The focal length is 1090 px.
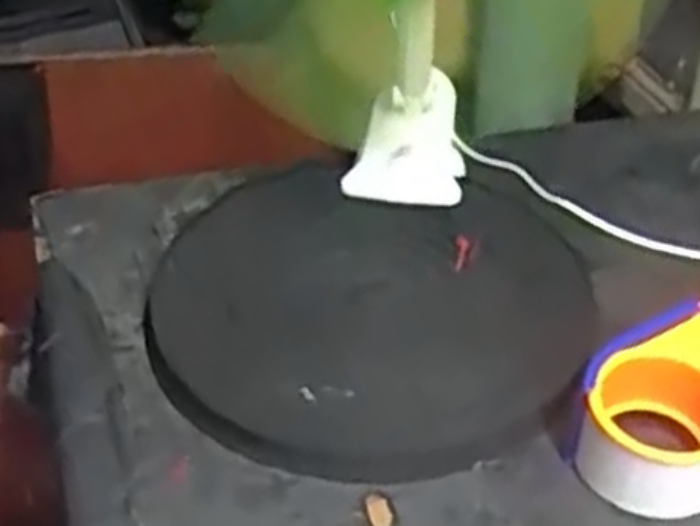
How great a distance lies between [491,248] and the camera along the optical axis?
0.729m

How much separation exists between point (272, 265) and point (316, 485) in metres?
0.162

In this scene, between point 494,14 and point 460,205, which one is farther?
point 494,14

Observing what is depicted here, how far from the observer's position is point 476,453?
24.26 inches

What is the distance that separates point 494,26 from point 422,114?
48.8 cm

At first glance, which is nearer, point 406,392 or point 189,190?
point 406,392

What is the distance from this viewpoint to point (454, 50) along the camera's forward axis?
4.224 ft

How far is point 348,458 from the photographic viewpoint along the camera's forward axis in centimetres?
60.6

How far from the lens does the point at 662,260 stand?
767 millimetres

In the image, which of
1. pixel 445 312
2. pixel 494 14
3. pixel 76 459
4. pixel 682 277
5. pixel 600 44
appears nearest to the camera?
pixel 76 459

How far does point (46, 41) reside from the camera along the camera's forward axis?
4.593 feet

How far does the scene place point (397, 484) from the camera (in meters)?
0.599

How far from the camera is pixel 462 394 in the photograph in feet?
2.108

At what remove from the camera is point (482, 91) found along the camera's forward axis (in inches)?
51.67

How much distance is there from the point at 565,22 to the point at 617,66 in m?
0.219

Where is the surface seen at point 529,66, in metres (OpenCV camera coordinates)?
(0.210, -0.231, 1.298)

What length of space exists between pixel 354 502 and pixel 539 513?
0.099m

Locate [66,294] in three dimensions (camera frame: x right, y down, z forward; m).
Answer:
(-0.188, 0.021, 0.714)

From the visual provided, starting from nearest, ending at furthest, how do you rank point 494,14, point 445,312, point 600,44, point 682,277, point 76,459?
1. point 76,459
2. point 445,312
3. point 682,277
4. point 494,14
5. point 600,44

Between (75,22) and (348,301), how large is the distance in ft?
2.784

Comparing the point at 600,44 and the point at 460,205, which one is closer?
the point at 460,205

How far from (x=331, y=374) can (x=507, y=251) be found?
160 mm

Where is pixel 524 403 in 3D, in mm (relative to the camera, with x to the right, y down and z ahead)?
(102, 82, 638)
